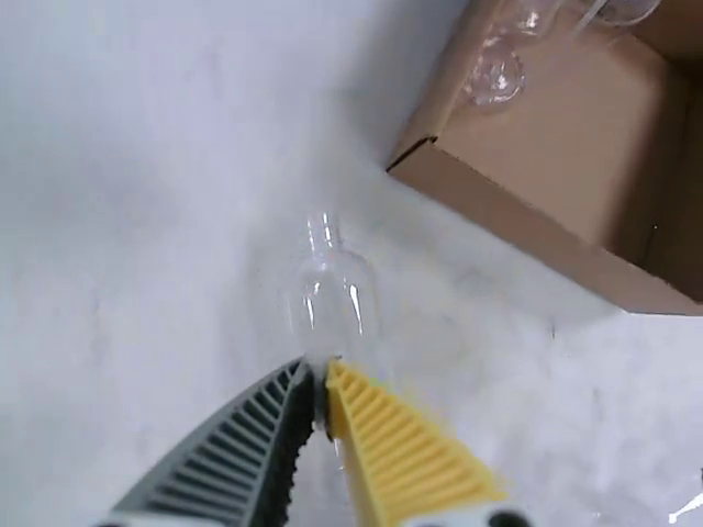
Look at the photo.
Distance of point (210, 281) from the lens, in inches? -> 8.3 in.
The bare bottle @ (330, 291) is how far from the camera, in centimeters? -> 22.5 cm.
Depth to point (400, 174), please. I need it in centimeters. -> 22.9 cm.
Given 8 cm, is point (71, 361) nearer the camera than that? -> Nope.
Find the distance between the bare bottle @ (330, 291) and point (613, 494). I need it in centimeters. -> 18.8 cm.
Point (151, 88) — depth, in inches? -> 8.2 in.
